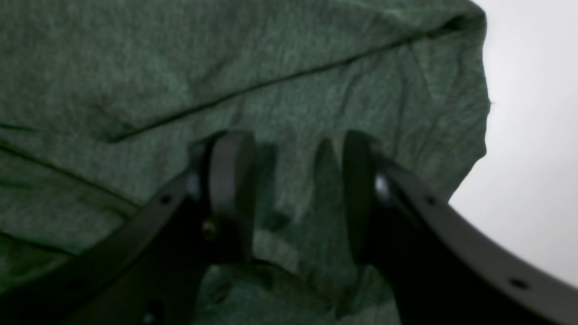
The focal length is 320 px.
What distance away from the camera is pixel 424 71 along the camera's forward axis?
150 mm

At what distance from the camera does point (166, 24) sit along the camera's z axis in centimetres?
14.0

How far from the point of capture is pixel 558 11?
0.163 meters

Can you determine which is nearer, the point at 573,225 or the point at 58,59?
the point at 58,59

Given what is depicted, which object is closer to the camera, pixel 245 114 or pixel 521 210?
pixel 245 114

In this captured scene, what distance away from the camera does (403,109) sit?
0.150 m

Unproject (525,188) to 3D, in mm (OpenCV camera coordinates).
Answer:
(147, 16, 184)

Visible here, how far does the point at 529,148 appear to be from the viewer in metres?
0.179

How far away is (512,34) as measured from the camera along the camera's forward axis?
16.3cm

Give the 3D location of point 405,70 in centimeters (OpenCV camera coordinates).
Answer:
(5.6, -4.4, 14.8)

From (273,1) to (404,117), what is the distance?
0.079m

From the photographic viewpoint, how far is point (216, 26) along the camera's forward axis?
0.460ft

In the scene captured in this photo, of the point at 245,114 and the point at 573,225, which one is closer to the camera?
the point at 245,114

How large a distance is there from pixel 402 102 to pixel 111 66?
0.426 ft

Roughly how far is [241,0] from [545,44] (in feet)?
0.541

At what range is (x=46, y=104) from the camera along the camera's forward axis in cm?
13.6

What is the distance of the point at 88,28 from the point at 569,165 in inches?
10.56

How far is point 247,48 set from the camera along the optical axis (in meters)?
0.136

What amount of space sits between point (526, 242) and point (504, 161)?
6.1 cm

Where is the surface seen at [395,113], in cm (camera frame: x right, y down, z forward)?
(5.1, -2.4, 14.9)

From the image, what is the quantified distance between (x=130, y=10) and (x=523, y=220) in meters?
0.243
